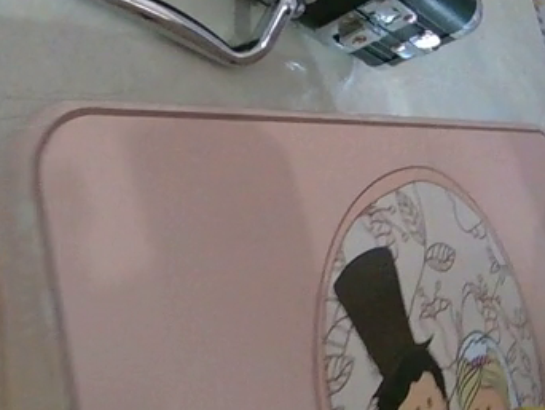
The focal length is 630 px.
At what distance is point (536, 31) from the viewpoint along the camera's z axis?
1.892 feet

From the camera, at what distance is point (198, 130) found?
12.9cm

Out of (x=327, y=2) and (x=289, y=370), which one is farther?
(x=327, y=2)

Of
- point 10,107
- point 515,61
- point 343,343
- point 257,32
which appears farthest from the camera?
point 515,61

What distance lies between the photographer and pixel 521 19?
0.56 m

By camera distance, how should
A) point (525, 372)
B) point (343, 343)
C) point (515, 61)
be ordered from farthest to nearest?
point (515, 61), point (525, 372), point (343, 343)

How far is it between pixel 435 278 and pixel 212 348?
8.8cm

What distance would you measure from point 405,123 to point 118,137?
0.11 metres

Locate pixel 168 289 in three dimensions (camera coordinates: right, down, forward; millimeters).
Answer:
(-19, 16, 114)

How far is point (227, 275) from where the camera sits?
126 mm

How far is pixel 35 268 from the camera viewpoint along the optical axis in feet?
0.32

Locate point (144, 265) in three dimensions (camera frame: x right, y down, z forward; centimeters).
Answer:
(-2.3, 1.1, 11.2)

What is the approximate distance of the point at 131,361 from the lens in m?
0.10

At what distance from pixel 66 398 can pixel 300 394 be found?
0.06m

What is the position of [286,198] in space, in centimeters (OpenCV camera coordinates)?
(0.3, -0.1, 14.5)

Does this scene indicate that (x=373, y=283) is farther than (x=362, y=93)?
No

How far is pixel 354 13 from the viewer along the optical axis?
0.957 feet

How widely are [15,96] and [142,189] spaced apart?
0.338ft

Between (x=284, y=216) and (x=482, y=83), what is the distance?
1.193 ft

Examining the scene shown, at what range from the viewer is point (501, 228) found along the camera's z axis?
0.22 m

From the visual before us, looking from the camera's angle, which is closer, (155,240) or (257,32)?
(155,240)

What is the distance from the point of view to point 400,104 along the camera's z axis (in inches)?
14.75

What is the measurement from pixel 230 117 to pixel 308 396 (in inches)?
2.45
